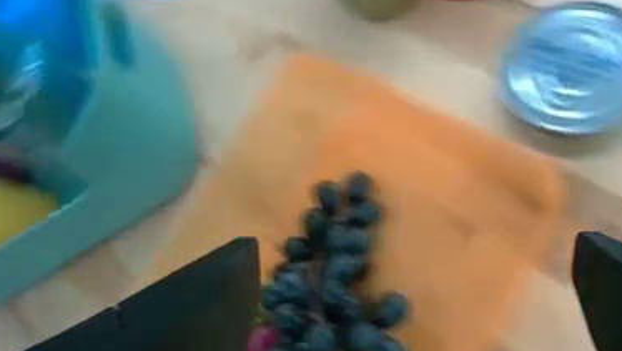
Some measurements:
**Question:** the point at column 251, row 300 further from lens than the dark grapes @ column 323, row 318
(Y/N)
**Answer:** N

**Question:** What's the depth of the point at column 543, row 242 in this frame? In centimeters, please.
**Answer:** about 29.5 centimeters

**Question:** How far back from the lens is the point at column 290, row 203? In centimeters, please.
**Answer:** about 38.1 centimeters

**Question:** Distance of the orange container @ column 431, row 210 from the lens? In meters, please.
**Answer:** about 0.332 meters

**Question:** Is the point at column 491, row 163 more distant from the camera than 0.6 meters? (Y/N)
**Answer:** N

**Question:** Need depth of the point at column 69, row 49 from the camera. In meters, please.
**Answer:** about 0.353 meters

